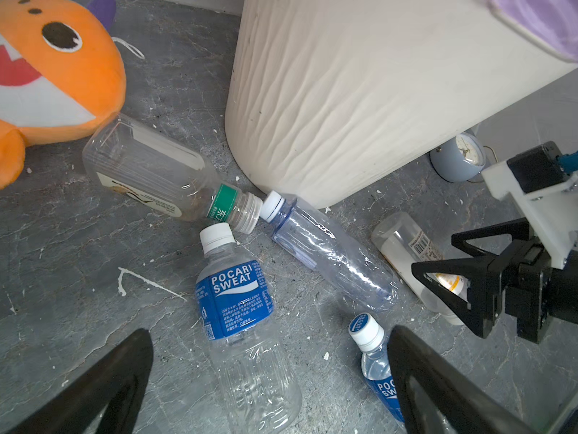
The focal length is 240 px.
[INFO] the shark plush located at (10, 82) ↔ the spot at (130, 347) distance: 0.210 m.
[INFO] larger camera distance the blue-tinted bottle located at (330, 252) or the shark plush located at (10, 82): The blue-tinted bottle.
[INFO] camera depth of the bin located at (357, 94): 0.160 m.
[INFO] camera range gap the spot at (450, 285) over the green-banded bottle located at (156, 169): 0.109 m.
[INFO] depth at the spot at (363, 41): 0.133 m.
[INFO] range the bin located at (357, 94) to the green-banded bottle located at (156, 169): 0.176 m.
